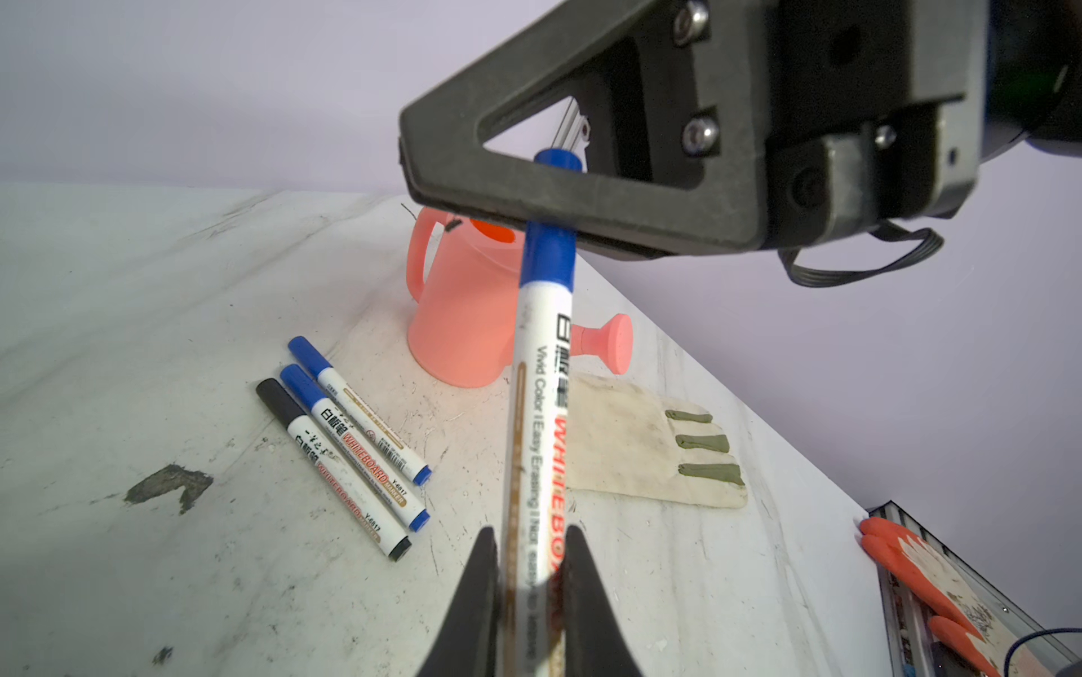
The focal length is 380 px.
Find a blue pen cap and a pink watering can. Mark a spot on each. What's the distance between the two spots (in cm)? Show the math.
Blue pen cap: at (302, 348), depth ~ 27.7 cm
Pink watering can: at (460, 334), depth ~ 30.4 cm
Gap across the image ~ 11.0 cm
Depth gap = 30.4 - 27.7 = 2.7 cm
Total distance = sqrt(gap across the image**2 + depth gap**2) = sqrt(11.0**2 + 2.7**2) = 11.3 cm
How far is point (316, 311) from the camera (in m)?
0.32
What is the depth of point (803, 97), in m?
0.08
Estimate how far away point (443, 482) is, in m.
0.27
